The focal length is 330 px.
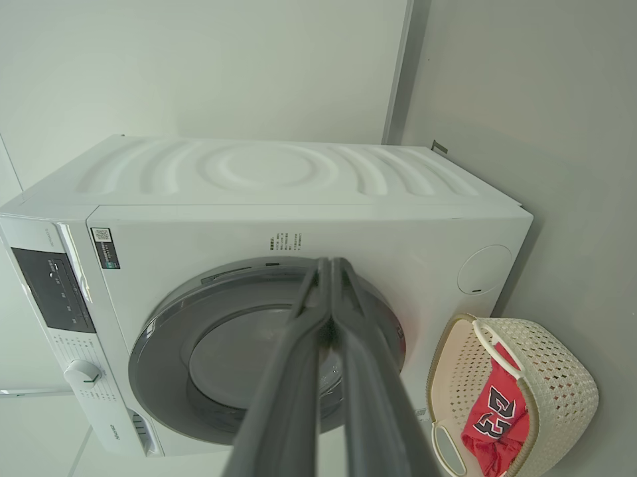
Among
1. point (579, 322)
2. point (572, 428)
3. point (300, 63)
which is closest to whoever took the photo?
point (572, 428)

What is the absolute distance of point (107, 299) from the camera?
458mm

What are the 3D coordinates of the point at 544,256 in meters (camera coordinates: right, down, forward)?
(0.378, 0.029, 0.540)

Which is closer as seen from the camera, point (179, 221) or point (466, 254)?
point (179, 221)

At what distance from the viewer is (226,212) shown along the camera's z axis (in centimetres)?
44.5

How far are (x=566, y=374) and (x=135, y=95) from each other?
41.87 inches

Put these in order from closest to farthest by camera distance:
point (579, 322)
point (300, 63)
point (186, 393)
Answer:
point (579, 322), point (186, 393), point (300, 63)

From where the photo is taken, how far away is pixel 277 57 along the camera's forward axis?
0.852 metres

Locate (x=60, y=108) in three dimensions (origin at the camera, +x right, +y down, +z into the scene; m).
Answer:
(-0.664, -0.334, 0.845)

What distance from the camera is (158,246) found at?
43.3cm

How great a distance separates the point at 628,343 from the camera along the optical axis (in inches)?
15.59

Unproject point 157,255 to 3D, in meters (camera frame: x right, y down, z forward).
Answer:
(-0.218, 0.023, 0.437)

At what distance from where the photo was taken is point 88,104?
2.789 ft

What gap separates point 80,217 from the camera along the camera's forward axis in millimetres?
406

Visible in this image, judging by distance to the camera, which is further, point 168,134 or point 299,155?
point 168,134

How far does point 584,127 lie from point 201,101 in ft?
2.703

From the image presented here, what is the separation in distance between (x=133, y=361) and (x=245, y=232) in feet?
0.856

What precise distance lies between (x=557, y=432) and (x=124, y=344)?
62.0 centimetres

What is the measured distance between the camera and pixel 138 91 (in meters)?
0.851

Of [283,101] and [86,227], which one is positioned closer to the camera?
[86,227]

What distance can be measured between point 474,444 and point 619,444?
20.7 centimetres

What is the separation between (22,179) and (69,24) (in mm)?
445

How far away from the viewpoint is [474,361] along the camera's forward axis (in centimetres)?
56.5
